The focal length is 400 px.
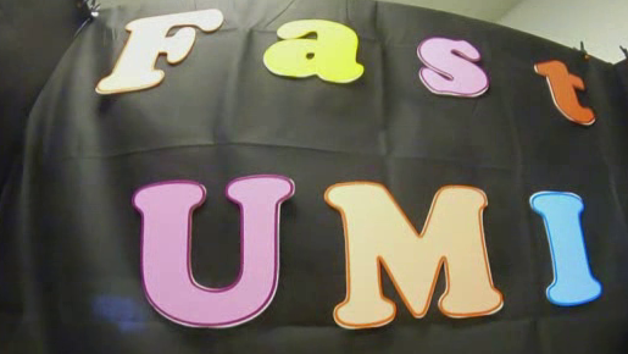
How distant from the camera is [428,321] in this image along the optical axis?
628 millimetres

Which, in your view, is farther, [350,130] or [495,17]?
[495,17]

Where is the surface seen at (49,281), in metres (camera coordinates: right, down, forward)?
(-0.514, 0.180, 0.602)

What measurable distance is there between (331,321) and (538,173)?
1.963 feet

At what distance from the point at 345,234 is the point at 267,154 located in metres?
0.222

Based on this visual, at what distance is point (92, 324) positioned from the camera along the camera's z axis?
577mm

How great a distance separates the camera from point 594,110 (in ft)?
3.062

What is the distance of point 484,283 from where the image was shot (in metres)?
0.665

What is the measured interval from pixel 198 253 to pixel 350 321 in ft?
0.967

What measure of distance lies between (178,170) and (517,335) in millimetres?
746

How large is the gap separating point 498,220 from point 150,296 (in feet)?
2.243

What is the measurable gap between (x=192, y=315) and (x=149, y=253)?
145 mm

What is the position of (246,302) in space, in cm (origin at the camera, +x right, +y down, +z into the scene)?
(-11.5, 22.9, 60.8)

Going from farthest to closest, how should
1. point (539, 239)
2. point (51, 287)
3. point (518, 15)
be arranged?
point (518, 15) → point (539, 239) → point (51, 287)

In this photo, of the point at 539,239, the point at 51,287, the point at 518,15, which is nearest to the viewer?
the point at 51,287

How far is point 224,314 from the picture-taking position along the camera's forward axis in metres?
0.597

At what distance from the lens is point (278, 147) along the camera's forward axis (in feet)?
2.410

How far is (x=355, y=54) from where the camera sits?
86.4 cm

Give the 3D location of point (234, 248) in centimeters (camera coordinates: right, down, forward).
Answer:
(-13.6, 13.3, 64.6)

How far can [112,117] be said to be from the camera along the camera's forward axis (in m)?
0.736

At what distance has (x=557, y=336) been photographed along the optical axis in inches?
25.01

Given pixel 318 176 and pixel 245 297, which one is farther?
pixel 318 176

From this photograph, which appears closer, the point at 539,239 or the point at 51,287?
the point at 51,287
